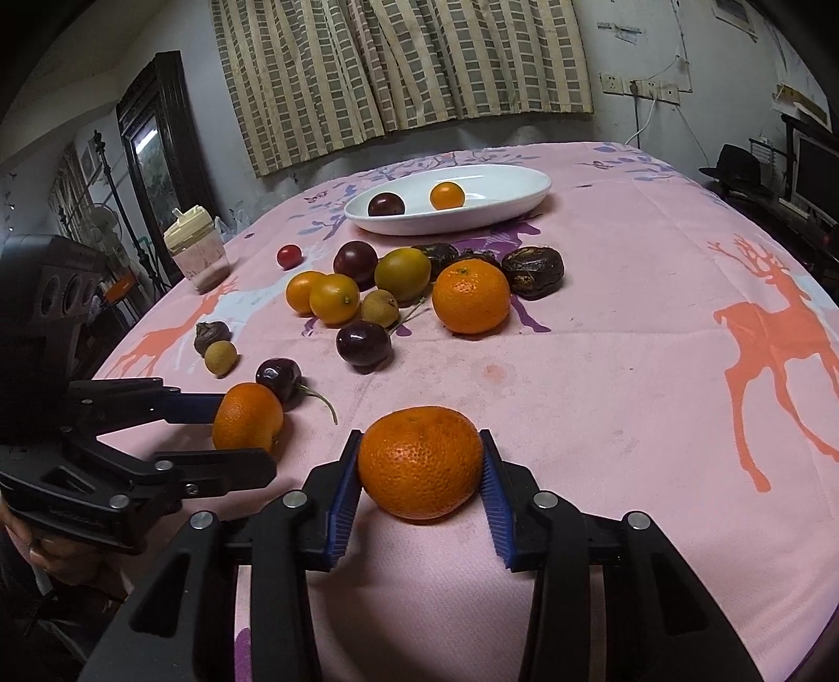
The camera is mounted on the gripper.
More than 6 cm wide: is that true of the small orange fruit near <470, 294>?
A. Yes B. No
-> B
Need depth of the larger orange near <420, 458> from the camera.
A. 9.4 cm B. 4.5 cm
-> A
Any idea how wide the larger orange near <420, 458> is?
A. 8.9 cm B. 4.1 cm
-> B
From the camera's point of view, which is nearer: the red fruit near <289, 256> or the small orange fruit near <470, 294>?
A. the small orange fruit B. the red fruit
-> A
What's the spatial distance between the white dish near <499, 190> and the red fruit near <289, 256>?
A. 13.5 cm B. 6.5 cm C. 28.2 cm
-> C
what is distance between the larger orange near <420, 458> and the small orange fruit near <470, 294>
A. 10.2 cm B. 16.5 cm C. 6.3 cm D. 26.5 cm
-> A
